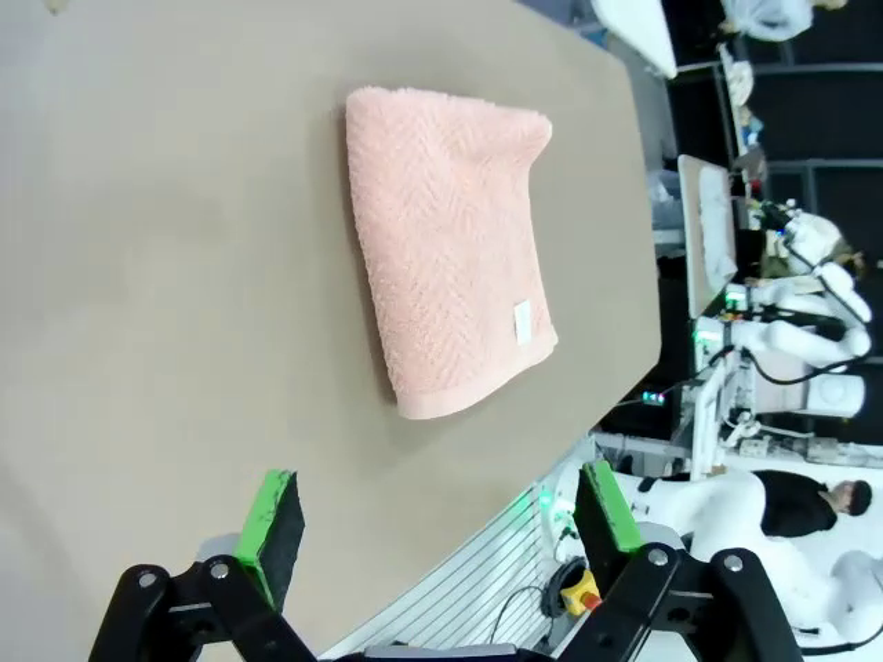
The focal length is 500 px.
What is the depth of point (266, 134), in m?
0.304
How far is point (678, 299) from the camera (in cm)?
180.6
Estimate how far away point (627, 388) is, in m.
0.811
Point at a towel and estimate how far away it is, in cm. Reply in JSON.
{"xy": [449, 264], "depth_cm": 36.8}
